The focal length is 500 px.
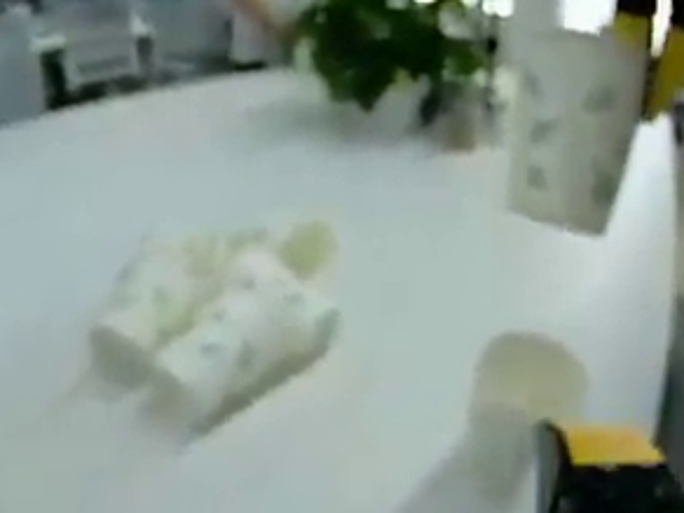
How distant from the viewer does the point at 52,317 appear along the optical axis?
0.387 m

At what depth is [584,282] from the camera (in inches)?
20.78

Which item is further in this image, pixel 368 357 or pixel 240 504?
pixel 368 357

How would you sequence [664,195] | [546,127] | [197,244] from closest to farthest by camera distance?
[546,127], [197,244], [664,195]

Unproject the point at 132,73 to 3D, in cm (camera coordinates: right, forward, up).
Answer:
(-127.6, 276.1, 114.1)

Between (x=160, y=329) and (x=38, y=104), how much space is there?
0.925 meters

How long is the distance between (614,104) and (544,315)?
0.320 m

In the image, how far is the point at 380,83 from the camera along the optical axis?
849mm

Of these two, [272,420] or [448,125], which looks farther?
[448,125]

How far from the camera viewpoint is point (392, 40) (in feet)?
2.539

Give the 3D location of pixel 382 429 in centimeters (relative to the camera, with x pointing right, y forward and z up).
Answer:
(3.2, 33.4, -12.0)

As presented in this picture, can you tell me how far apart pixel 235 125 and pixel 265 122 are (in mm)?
62

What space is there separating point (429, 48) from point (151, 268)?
26.16 inches

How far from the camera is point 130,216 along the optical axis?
56.9 centimetres

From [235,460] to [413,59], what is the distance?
73.9 centimetres

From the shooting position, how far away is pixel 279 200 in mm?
641

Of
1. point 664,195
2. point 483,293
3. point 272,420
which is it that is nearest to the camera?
point 272,420

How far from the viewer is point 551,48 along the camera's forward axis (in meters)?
0.188

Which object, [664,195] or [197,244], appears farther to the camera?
[664,195]

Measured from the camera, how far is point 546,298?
49.3 centimetres

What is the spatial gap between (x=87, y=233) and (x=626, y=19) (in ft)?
1.812

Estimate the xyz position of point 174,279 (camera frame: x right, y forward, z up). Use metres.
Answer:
(-0.126, 0.363, -0.019)

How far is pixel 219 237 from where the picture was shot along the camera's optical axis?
0.453 meters
